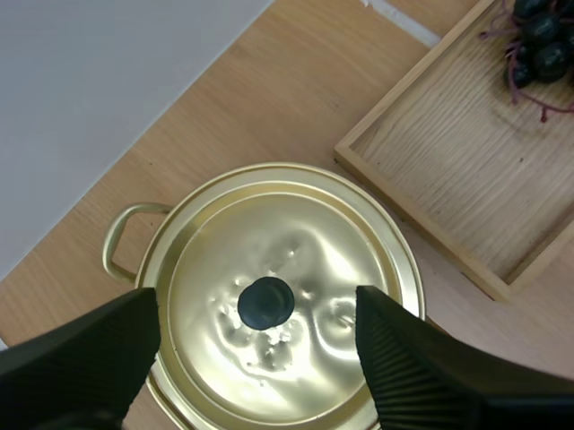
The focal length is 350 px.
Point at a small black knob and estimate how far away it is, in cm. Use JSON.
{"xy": [265, 305], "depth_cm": 17.3}
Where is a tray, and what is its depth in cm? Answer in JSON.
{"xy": [467, 163], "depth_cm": 26.0}
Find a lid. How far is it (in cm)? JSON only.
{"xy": [256, 264], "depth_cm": 20.3}
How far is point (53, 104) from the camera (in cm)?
34.6
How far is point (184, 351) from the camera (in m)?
0.210
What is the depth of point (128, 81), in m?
0.335
